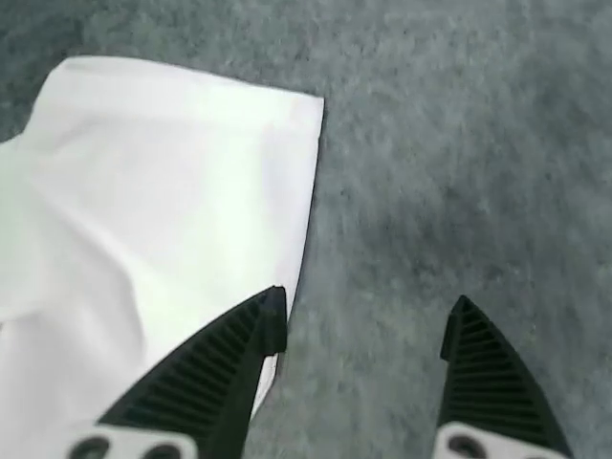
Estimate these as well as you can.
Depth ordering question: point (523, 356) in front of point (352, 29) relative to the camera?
No.
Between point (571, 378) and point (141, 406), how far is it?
About 7.8 inches.
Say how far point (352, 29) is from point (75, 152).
About 4.7 inches.
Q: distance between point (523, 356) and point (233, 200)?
About 5.9 inches.
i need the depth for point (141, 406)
About 3.3 inches.
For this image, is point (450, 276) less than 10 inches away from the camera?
Yes.
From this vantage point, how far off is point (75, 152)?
About 6.7 inches.
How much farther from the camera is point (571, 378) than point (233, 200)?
About 1.1 inches.
